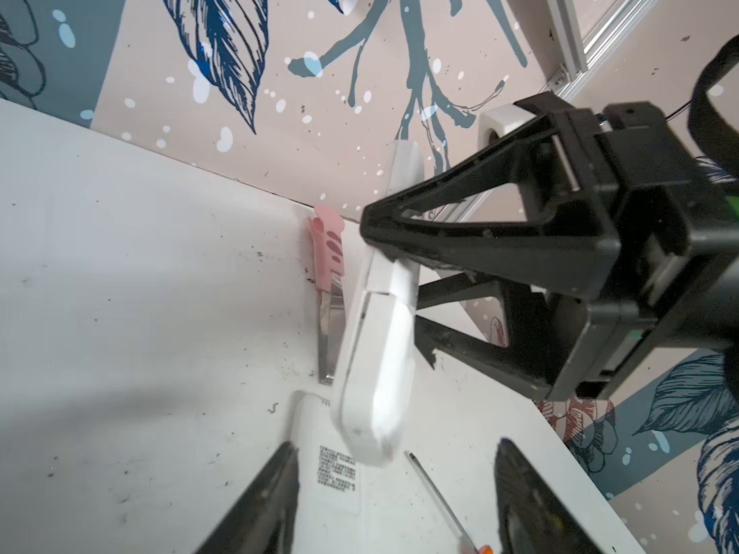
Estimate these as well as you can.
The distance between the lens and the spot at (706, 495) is 0.428 m.
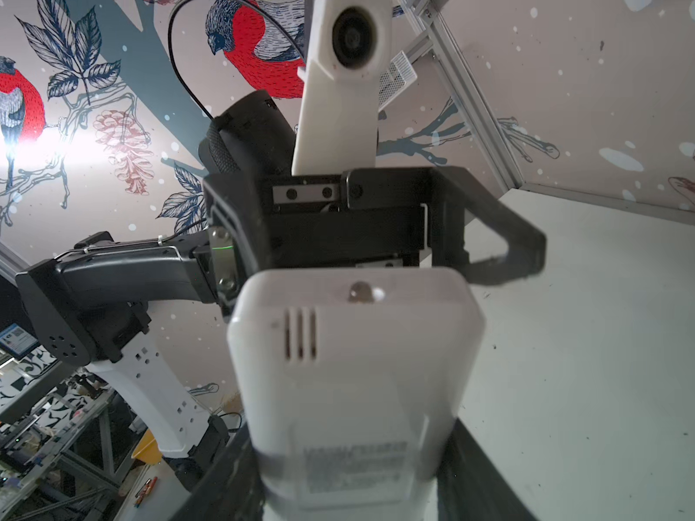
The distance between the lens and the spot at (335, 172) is 0.164 m.
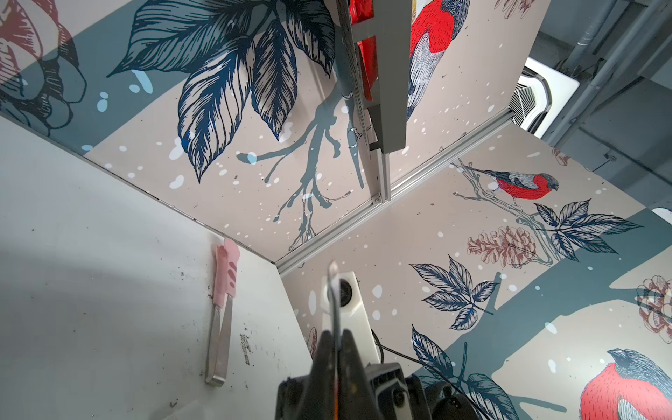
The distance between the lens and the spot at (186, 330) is 0.289 m.
